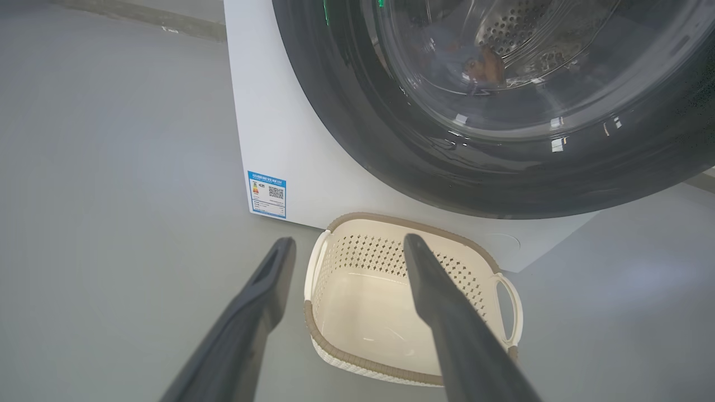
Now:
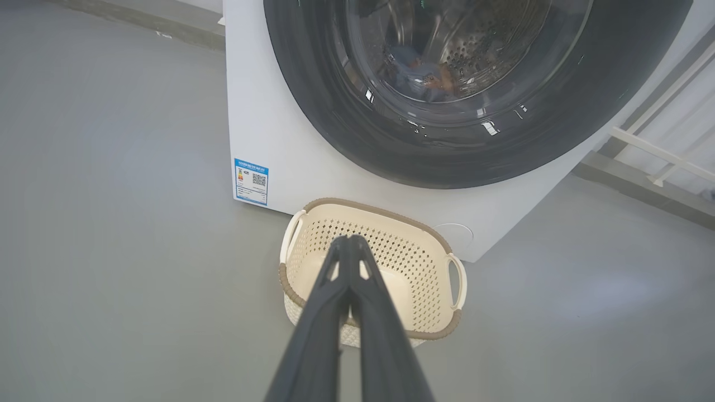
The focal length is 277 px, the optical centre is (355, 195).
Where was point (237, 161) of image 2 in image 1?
[250, 173]
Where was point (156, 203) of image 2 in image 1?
[168, 220]
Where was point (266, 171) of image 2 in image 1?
[283, 183]
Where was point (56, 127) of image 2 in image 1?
[62, 140]
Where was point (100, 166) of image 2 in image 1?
[108, 182]
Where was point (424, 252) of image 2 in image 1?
[465, 268]
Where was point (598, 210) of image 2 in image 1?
[648, 200]
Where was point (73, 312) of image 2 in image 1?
[86, 352]
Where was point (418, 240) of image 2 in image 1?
[458, 255]
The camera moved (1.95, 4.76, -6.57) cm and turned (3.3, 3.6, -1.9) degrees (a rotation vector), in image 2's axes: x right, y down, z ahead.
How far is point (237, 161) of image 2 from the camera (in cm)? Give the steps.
Same point in image 1: (250, 173)
Lens distortion: small
Corrected for the turn = (250, 173) rotated by (-3.3, -3.6, 1.9) degrees = (231, 185)
Parallax in y = 185 − 161 = 24 px
Pixels from centre = 185 − 195 = -10 px
Depth = (focal length × move down − pixels from centre × move ahead) ÷ parallax = (277 × 4.76 − (-10) × (-6.57)) ÷ 24 = (1318.52 − 65.7) ÷ 24 = 1252.82 ÷ 24 = 52.2 cm
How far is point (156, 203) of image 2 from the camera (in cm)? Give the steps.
Same point in image 1: (168, 220)
Lens distortion: small
Corrected for the turn = (168, 220) rotated by (-3.3, -3.6, 1.9) degrees = (139, 231)
Parallax in y = 231 − 203 = 28 px
Pixels from centre = 231 − 195 = 36 px
Depth = (focal length × move down − pixels from centre × move ahead) ÷ parallax = (277 × 4.76 − 36 × (-6.57)) ÷ 28 = (1318.52 − (-236.52)) ÷ 28 = 1555.04 ÷ 28 = 55.5 cm
